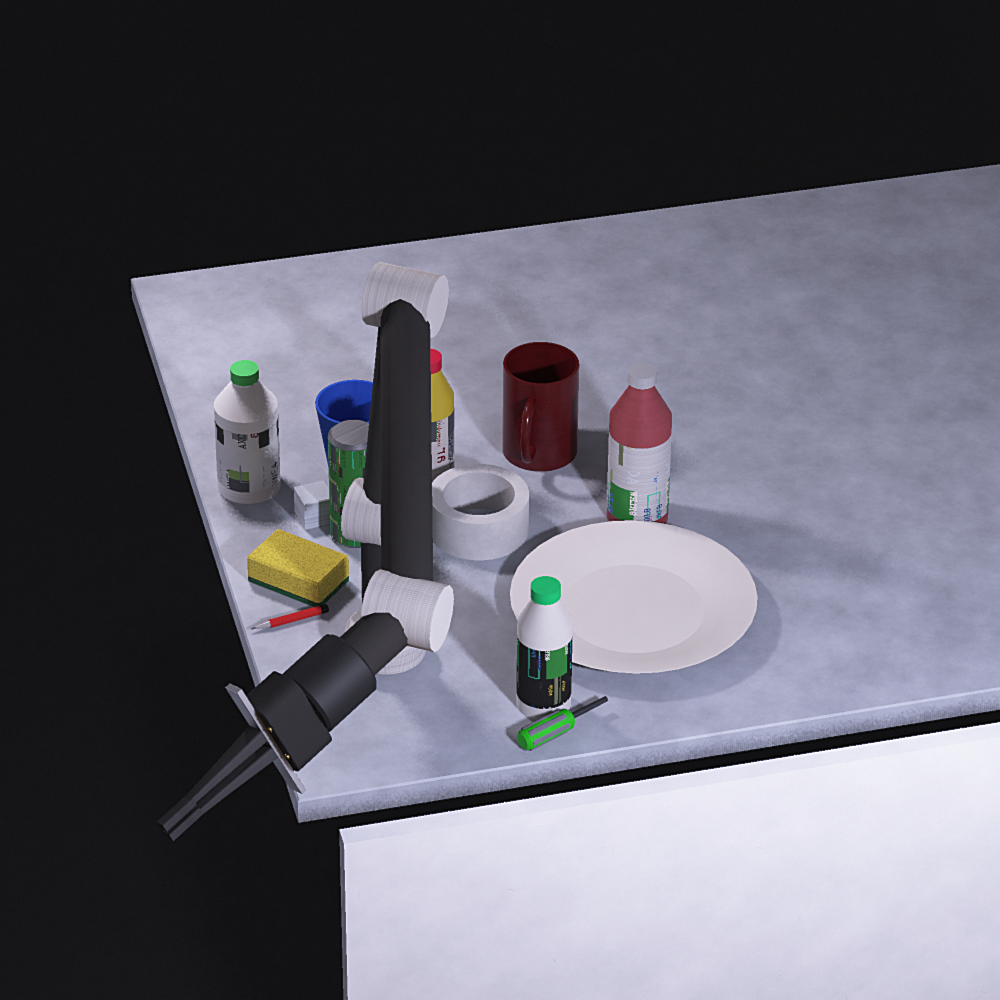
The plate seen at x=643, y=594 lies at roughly 4.01 m from the camera.
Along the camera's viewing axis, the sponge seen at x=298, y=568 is 4.00 m out.
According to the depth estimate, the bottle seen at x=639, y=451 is 4.04 m from the camera.
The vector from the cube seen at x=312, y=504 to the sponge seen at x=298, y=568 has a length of 0.11 m.
